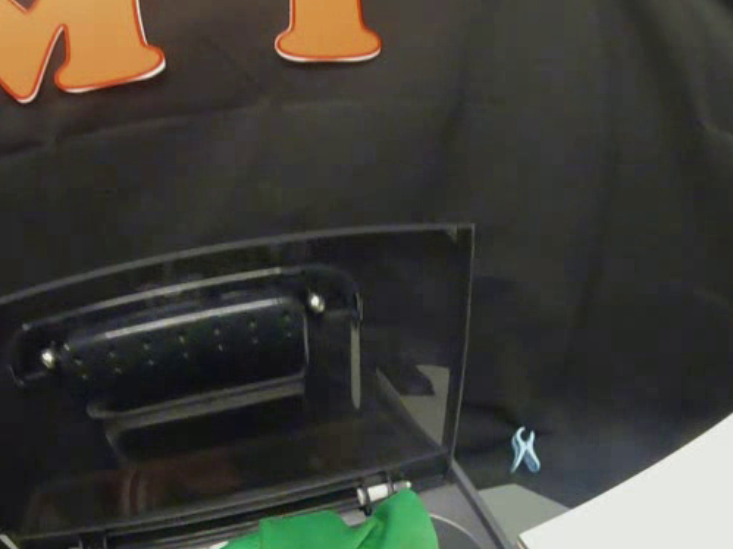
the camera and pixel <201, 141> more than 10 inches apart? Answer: yes
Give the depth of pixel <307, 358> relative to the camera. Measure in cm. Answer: about 29.0 centimeters
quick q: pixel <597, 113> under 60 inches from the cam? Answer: yes
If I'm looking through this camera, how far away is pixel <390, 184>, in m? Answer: about 0.838 meters
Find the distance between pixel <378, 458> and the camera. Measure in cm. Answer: about 34.4 centimeters
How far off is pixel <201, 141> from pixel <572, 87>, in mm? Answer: about 706 millimeters
